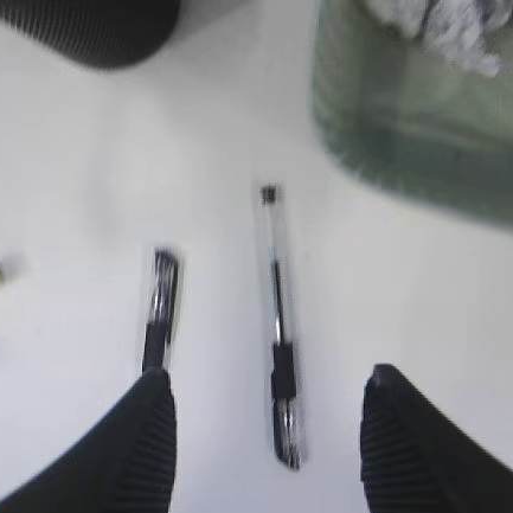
Looking down the gripper's axis, how far ahead of the tips is the pen holder located at (103, 34)? (Unit: cm) Answer in a sentence.
Answer:
The approach-axis offset between the TCP and the pen holder located at (103, 34) is 18.6 centimetres.
Is the gripper's aim off the pen holder located at (103, 34) by no more than 5 centimetres? (yes/no)
Answer:
no
